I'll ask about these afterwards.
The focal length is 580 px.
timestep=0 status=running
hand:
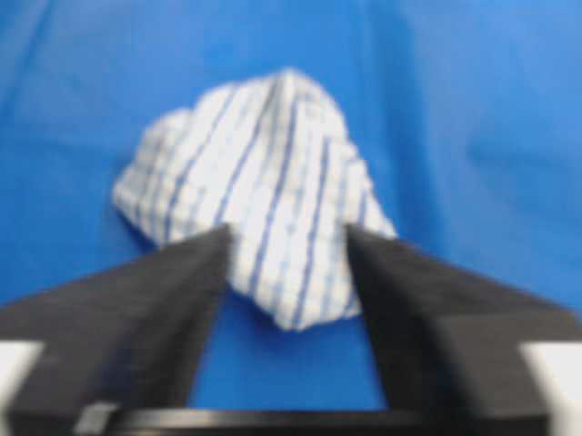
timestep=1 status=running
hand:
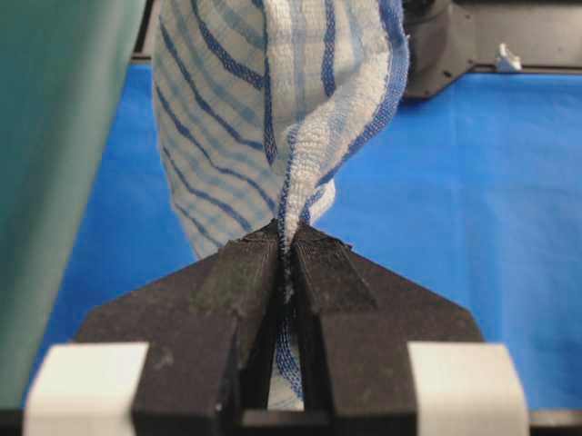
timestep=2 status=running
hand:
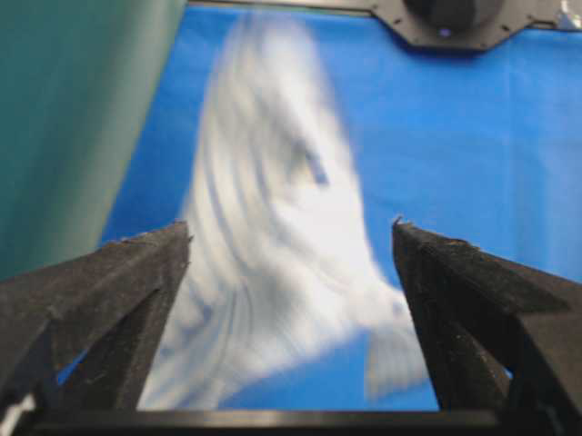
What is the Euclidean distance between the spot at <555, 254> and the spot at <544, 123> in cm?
17.1
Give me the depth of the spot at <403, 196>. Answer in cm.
62.3
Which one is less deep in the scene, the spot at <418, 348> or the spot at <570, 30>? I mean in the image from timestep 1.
spot at <418, 348>
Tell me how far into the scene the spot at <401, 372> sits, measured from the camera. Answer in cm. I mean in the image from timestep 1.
8.3
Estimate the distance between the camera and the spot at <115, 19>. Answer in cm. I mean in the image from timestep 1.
73.5
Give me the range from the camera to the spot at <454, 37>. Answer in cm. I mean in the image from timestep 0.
50.4
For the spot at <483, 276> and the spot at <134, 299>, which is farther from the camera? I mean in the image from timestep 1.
spot at <483, 276>
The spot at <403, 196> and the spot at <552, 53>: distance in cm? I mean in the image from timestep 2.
28.9
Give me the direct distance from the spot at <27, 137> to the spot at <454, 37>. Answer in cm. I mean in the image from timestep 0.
35.8
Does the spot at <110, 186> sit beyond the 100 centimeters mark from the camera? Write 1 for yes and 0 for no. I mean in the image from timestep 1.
0
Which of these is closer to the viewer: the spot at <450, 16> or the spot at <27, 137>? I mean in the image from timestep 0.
spot at <27, 137>
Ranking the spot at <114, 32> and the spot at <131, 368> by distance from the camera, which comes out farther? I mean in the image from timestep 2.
spot at <114, 32>
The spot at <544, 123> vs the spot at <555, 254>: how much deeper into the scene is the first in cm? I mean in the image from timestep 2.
8.8
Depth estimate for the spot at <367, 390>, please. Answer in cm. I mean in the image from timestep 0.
30.4
